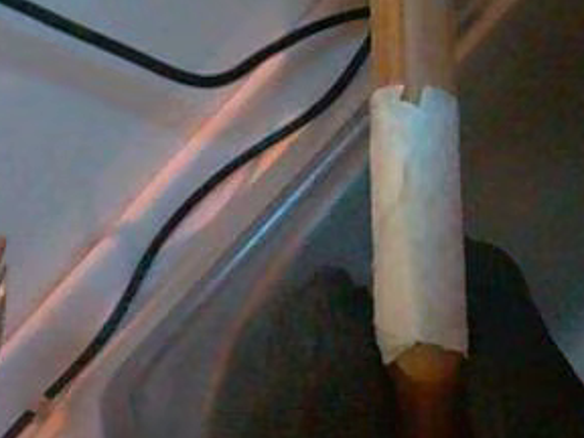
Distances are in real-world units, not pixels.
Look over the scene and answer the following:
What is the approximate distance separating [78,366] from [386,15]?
1.268ft

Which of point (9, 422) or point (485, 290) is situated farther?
point (9, 422)

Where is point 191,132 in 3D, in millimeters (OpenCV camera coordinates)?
(-54, -45, 454)

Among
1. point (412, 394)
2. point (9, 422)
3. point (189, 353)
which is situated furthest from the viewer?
point (9, 422)

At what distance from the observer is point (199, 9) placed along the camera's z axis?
43.5 cm

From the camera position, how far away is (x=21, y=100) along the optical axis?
42.7cm

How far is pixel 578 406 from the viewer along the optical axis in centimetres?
6.9

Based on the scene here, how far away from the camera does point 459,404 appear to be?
7.4 centimetres

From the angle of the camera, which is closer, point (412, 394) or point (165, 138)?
point (412, 394)

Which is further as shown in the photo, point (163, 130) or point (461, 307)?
point (163, 130)

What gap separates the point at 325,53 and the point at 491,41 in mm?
97

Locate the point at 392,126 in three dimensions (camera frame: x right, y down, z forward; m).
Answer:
(0.010, -0.009, 0.087)

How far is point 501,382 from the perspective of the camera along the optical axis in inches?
2.81

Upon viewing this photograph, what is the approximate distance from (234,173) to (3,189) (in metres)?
0.12

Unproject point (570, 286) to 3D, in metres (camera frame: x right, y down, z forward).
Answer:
(0.139, 0.035, 0.408)

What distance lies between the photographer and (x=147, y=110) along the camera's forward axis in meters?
0.45

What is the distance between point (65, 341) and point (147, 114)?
5.09 inches

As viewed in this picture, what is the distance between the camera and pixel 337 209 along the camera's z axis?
0.38 metres

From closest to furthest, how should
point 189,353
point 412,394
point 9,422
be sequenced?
1. point 412,394
2. point 189,353
3. point 9,422

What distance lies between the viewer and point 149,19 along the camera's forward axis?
0.43 metres

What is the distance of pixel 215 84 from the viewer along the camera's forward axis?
1.222 feet

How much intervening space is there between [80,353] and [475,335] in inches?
15.81

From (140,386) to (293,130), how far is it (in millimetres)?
156
